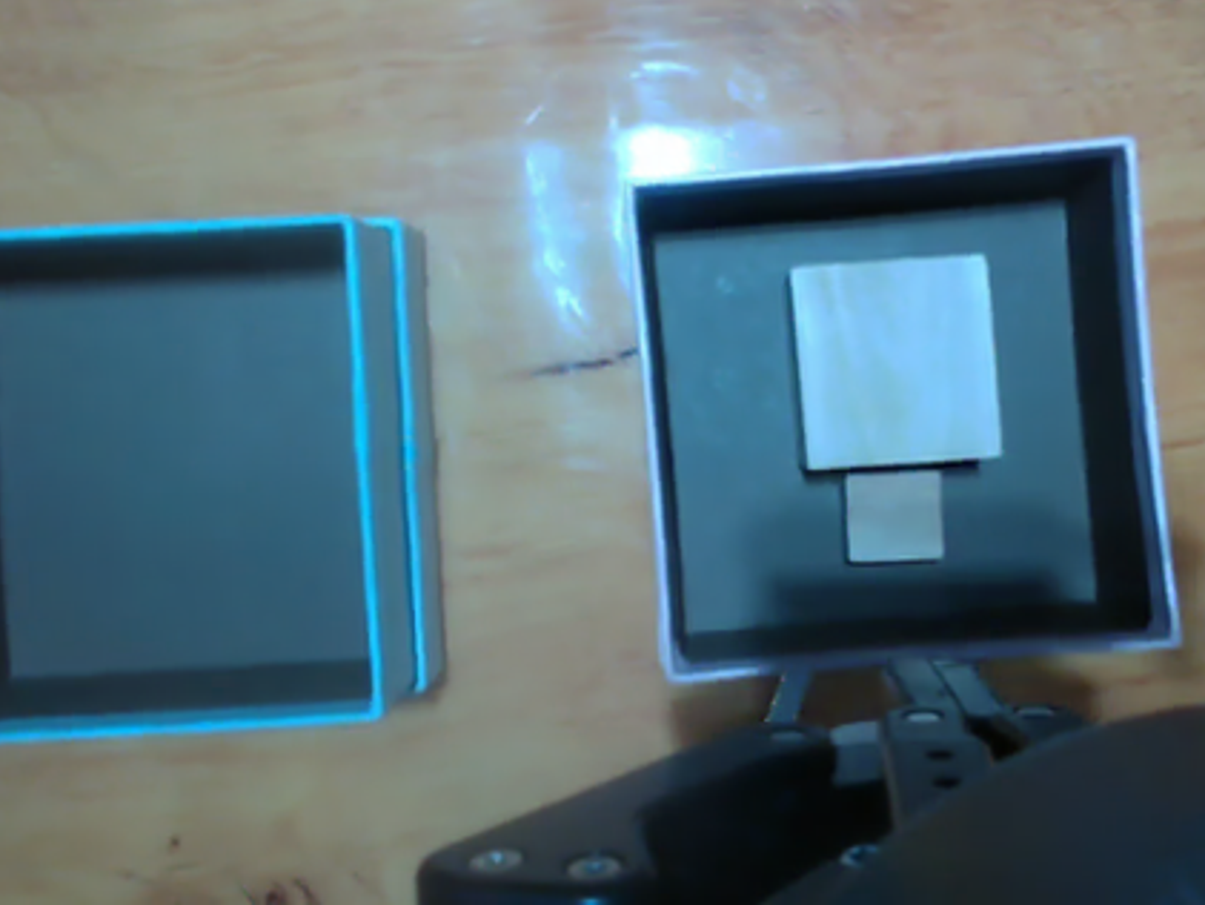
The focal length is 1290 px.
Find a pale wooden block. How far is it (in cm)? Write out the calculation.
Pixel: (894, 316)
Edge pixels: (888, 260), (904, 466)
Size in the image = √((904 − 888)² + (466 − 260)²) = 207 px
Actual size ≈ 6.0 cm
Depth = focal length × actual size ÷ size in the image = 1290 × 6.0 ÷ 207 = 37.4 cm
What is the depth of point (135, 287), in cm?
44.0
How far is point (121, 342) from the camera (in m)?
0.44
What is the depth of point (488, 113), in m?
0.45
